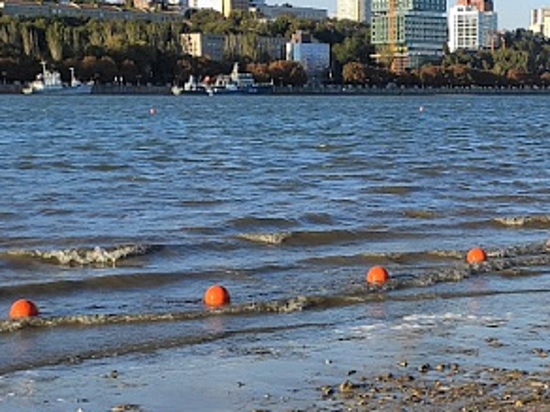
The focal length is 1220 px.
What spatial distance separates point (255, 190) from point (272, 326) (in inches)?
727

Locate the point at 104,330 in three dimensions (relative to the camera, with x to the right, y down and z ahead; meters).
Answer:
(-2.06, 1.54, 15.49)

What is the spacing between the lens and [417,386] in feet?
38.0

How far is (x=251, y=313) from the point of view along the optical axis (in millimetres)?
16417

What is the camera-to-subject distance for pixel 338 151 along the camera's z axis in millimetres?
51468

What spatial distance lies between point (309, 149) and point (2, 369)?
133 ft

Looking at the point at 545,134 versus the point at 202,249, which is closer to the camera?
the point at 202,249

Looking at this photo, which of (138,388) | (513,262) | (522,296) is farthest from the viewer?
(513,262)

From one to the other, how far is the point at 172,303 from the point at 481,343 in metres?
5.19

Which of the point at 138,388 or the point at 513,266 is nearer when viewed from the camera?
the point at 138,388

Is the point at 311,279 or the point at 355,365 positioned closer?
the point at 355,365

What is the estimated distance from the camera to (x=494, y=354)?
42.7 feet

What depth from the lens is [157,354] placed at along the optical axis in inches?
545

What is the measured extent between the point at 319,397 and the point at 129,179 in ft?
89.2

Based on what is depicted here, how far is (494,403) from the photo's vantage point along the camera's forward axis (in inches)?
423

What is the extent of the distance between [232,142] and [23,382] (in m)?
48.2

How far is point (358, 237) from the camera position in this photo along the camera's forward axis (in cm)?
2398

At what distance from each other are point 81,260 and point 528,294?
7735 millimetres

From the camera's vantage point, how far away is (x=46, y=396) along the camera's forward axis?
11.9 metres

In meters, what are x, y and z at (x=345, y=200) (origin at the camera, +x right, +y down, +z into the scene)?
(1.75, -0.14, 30.59)

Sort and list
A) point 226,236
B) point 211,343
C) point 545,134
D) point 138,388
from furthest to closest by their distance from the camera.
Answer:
point 545,134 → point 226,236 → point 211,343 → point 138,388

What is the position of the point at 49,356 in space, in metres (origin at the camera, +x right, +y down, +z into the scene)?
(-2.44, 1.67, 13.93)

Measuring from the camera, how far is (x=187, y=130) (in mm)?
73823
